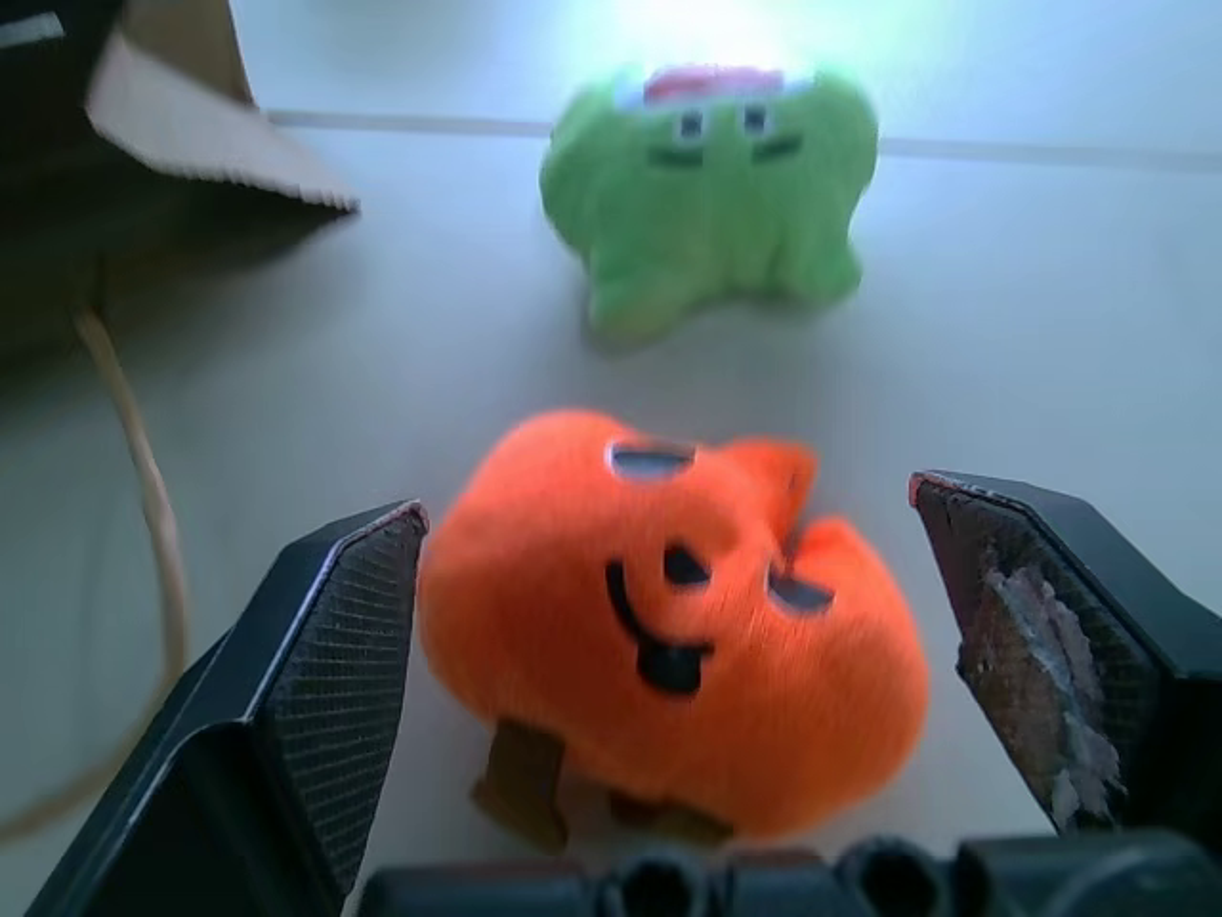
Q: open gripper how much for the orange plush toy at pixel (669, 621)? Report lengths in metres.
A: About 0.082 metres
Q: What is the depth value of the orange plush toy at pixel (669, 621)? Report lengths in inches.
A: About 4.5 inches
